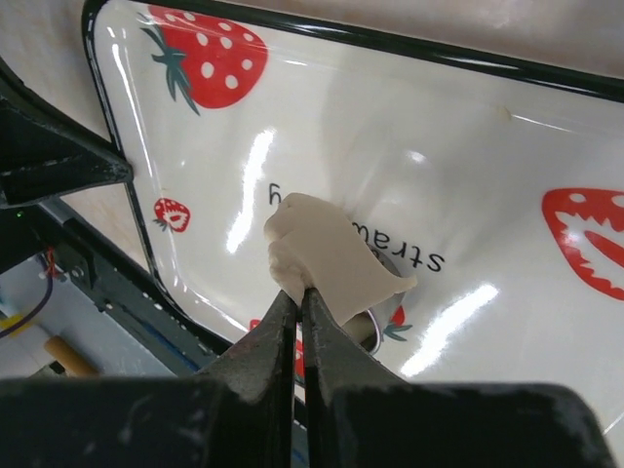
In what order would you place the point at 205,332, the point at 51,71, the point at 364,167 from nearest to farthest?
1. the point at 364,167
2. the point at 51,71
3. the point at 205,332

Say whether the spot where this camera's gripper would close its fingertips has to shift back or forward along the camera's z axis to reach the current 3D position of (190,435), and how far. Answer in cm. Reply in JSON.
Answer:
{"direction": "back", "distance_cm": 11.8}

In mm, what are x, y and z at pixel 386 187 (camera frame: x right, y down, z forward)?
(36, -22, 204)

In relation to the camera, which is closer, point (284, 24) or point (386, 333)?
point (284, 24)

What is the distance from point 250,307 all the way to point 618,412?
0.241 metres

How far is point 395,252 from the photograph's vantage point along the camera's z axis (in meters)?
0.223

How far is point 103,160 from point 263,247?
12.5cm

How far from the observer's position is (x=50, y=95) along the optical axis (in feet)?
1.093

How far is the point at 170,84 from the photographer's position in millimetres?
248

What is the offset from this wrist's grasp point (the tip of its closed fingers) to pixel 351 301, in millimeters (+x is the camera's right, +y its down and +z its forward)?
(20, 7, 27)

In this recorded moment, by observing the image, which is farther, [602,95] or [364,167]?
[364,167]

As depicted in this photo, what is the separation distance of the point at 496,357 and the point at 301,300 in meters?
0.147

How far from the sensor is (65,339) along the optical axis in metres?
0.729

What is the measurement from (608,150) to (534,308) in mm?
81

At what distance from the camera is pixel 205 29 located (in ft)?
0.692

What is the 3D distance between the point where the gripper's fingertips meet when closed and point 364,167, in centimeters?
8.3

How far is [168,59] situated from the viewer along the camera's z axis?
238 mm

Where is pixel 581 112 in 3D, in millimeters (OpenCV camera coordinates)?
(93, -42, 144)

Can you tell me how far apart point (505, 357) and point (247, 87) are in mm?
195

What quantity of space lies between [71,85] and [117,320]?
1.021ft

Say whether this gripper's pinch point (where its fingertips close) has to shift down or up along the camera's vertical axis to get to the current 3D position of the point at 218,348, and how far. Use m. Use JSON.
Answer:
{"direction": "down", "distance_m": 0.093}

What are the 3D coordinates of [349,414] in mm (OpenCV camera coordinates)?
(3, 15, 34)

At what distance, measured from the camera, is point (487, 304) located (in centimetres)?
20.9

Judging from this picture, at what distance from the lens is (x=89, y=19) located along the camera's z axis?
0.799 feet

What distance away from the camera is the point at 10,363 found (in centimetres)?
73.6

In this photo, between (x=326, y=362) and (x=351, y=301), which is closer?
(x=326, y=362)

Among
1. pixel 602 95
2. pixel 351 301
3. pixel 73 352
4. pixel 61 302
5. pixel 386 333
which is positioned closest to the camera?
pixel 602 95
